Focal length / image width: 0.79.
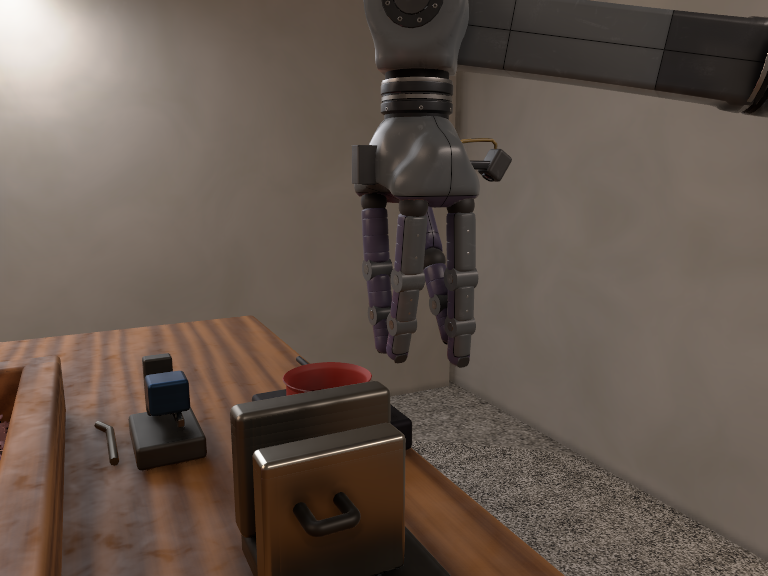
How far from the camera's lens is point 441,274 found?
1.743 feet

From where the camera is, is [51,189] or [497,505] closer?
[497,505]

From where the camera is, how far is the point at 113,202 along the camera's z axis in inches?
96.34

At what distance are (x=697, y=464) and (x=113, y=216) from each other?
2.364m

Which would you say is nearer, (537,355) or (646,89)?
(646,89)

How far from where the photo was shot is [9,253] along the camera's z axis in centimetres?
231.7

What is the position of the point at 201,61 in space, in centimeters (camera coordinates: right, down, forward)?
(-75.1, -93.2, 250.1)

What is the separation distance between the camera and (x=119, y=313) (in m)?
2.531

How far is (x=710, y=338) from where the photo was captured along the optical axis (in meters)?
1.979

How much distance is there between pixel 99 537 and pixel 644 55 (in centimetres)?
71.6

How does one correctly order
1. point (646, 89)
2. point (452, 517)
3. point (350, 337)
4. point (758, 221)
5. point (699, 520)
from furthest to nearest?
1. point (350, 337)
2. point (699, 520)
3. point (758, 221)
4. point (452, 517)
5. point (646, 89)

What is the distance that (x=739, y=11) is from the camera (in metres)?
1.802

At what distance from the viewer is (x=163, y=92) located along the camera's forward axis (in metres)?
2.458

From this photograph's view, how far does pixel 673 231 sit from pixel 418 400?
156.0cm

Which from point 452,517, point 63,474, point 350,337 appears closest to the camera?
point 452,517

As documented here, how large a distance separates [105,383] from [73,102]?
163.7 centimetres

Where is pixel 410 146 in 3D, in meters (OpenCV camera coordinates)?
(0.021, -0.110, 0.475)

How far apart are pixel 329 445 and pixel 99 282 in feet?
7.435

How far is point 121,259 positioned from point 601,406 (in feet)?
6.682

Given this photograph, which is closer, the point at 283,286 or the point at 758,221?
the point at 758,221

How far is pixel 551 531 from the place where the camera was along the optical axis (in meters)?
2.027

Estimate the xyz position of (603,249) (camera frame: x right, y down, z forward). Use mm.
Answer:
(849, -149, 2351)

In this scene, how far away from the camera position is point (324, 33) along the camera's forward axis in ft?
8.889
